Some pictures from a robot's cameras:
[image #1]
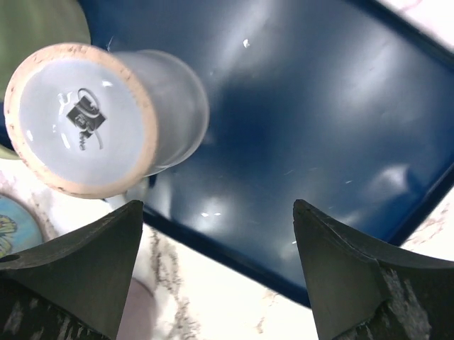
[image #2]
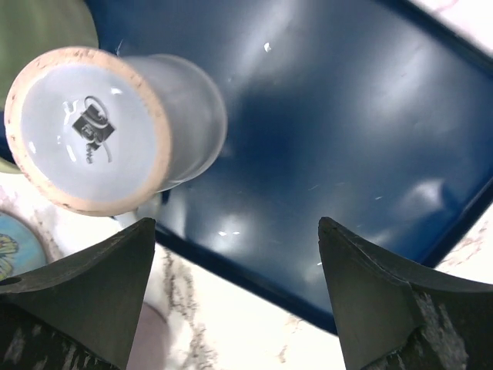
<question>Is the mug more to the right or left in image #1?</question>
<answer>left</answer>
